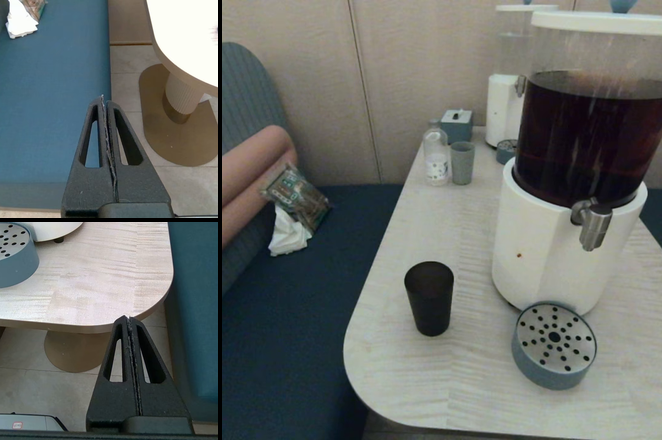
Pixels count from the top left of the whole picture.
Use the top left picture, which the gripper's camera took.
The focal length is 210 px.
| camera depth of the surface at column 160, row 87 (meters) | 1.338 |
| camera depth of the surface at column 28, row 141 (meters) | 0.587 |
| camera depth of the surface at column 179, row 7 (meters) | 0.482 |
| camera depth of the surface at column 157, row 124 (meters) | 1.173 |
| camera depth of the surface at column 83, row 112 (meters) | 0.655 |
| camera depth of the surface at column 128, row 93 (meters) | 1.376 |
